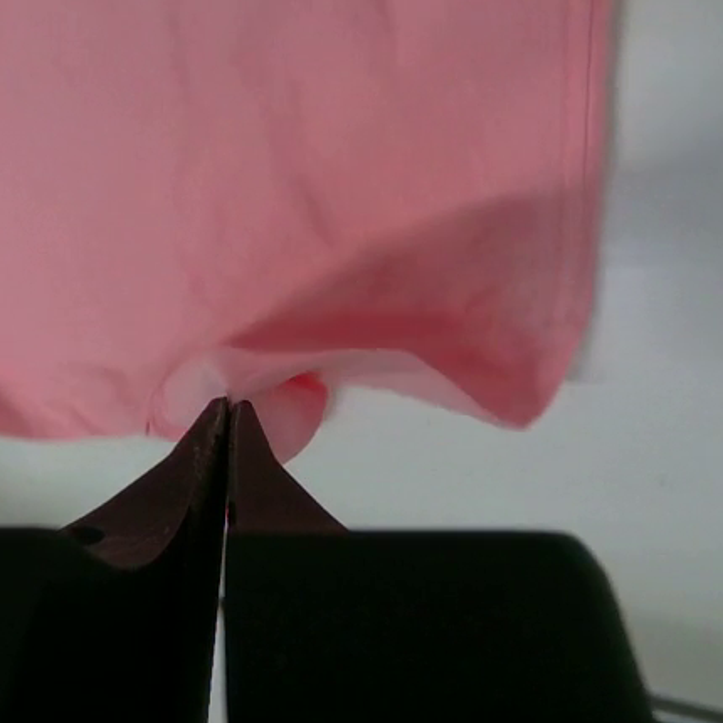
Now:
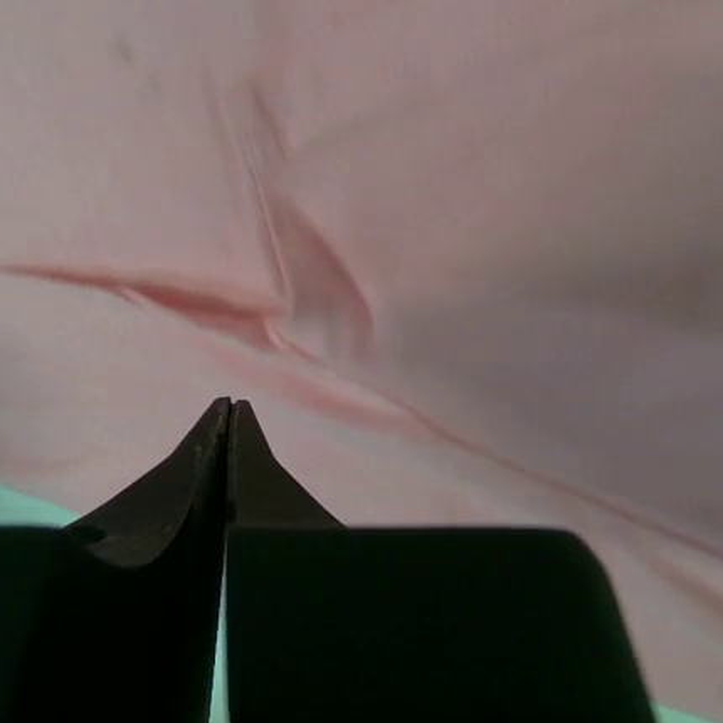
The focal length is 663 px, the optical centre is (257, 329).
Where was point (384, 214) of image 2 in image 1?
[101, 45]
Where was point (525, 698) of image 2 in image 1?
on the gripper
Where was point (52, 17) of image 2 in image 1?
out of view
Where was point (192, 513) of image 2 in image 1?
on the gripper
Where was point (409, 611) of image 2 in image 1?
on the gripper
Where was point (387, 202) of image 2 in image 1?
[99, 36]
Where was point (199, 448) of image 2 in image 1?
on the gripper
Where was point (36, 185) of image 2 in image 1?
out of view
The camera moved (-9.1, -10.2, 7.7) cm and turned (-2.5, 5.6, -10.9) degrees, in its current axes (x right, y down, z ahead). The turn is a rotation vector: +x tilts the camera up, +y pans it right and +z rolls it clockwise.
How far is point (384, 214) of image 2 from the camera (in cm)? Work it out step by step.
In image 1: (101, 45)
Lens distortion: small
Corrected for the turn = (101, 45) rotated by (2.5, -5.6, 10.9) degrees = (90, -29)
Disparity in x = 90 - 384 = -294 px
Pixels from centre = 90 - 257 = -167 px
Depth = (focal length × move right - pixels from centre × move ahead) / disparity = (663 × (-9.1) - (-167) × 7.7) / (-294) = (-6033.3 - (-1285.9)) / (-294) = -4747.4 / (-294) = 16.1 cm
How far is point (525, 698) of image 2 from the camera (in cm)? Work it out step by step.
In image 1: it moves with the camera, so can't triangulate
Depth ≈ 2.9 cm
